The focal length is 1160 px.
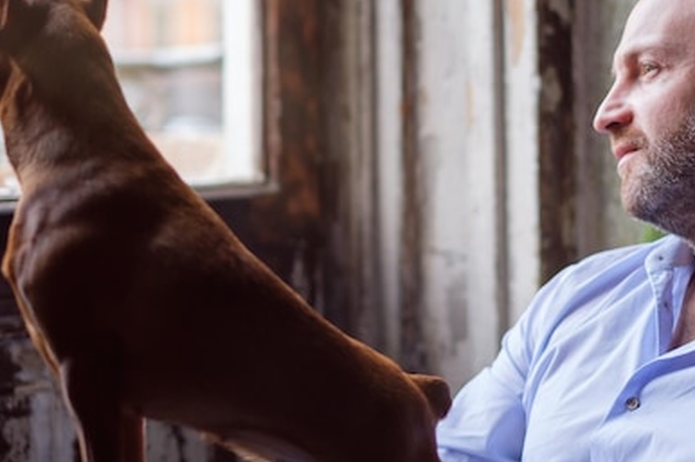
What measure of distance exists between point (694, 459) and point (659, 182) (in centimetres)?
28

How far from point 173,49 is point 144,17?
5.5 inches

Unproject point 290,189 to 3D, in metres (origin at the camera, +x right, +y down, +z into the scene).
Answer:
(-0.10, -0.07, 2.08)

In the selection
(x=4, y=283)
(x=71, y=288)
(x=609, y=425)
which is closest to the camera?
(x=71, y=288)

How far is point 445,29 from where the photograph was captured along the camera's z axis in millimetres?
1950

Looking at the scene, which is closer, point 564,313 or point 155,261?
point 155,261

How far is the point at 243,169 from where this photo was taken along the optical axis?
2109 mm

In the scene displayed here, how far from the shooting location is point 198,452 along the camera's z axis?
6.58 feet

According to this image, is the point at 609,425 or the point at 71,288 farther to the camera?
the point at 609,425

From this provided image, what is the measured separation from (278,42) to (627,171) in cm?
98

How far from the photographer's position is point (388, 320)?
6.89ft

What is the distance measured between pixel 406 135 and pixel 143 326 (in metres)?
1.31

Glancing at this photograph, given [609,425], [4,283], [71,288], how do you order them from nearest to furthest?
[71,288] → [609,425] → [4,283]

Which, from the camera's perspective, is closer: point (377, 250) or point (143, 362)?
point (143, 362)

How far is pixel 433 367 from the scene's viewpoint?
204cm

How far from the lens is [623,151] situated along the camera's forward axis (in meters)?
1.21

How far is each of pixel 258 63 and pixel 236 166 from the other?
20 cm

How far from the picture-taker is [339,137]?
2123 mm

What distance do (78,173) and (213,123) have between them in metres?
1.39

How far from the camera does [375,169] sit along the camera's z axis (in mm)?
2091

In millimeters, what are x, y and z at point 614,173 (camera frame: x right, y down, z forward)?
(413, -89, 1778)

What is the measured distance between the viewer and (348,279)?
2140mm

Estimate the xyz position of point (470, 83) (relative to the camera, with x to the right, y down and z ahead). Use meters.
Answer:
(0.20, -0.24, 1.90)
